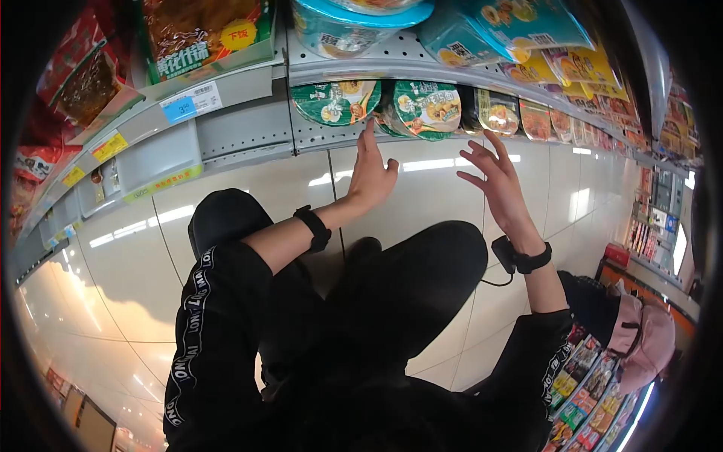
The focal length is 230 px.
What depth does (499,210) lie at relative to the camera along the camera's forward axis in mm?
302

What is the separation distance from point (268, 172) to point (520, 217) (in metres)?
0.660

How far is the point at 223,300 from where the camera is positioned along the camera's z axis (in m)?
0.224

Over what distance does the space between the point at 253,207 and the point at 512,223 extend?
386 mm

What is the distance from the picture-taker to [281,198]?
74.5 centimetres

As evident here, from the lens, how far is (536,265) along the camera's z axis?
0.910 feet

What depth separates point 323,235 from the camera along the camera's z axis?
0.334m

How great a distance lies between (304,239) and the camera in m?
0.316

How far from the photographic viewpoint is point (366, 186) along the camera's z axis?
35.5cm

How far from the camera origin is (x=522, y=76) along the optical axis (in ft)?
0.803

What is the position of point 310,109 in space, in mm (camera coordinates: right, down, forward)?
(-68, -164, 291)

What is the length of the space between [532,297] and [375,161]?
1.177 ft

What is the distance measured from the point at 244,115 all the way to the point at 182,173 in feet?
0.623

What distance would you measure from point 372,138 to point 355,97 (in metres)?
0.091

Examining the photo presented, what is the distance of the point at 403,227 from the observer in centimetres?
82.6

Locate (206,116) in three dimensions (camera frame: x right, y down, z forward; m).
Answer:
(-0.348, -0.248, 0.397)

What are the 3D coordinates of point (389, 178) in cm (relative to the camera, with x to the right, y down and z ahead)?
(5.0, -7.7, 36.9)
